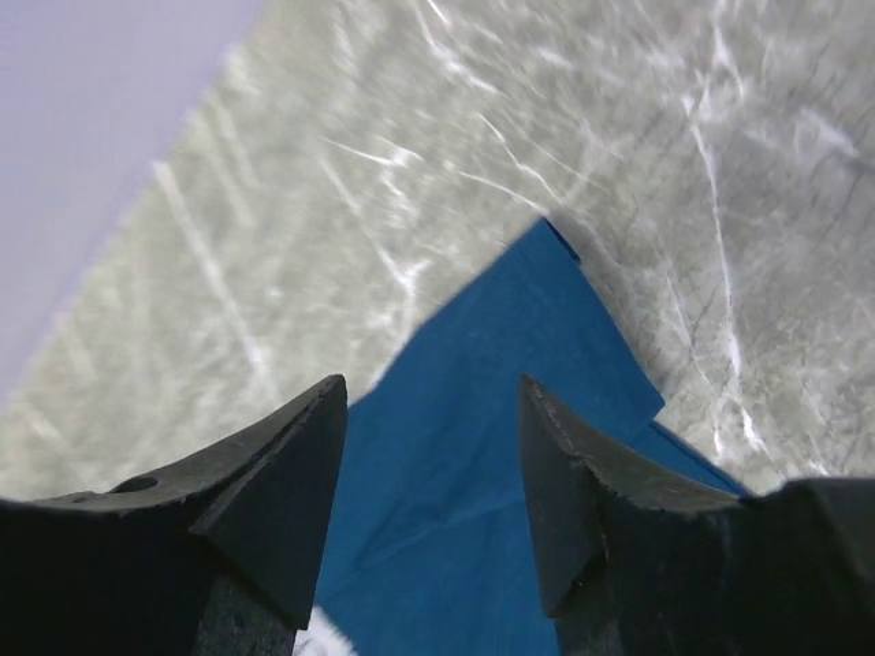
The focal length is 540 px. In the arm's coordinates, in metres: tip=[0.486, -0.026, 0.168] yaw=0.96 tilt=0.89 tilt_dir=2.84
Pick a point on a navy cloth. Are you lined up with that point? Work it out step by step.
Navy cloth: pixel (427, 574)
Going straight down, the gripper lands at: (539, 348)
Gap right in the image ≈ -0.067 m
Gap up in the image ≈ -0.138 m
Image right, in the arm's axes = (cos(yaw), sin(yaw)) = (cos(0.96), sin(0.96)) = (0.574, 0.819)
Image up, in the arm's axes = (-sin(yaw), cos(yaw)) = (-0.819, 0.574)
Move = gap right × image right + gap up × image up = -0.067 × (0.574, 0.819) + (-0.138) × (-0.819, 0.574) = (0.075, -0.134) m
Goal = tip + move = (0.486, -0.026) + (0.075, -0.134) = (0.561, -0.160) m
Length of the move = √(0.075² + (-0.134)²) = 0.154 m
Lined up (within 0.02 m)? 0.154 ≥ 0.02, so no
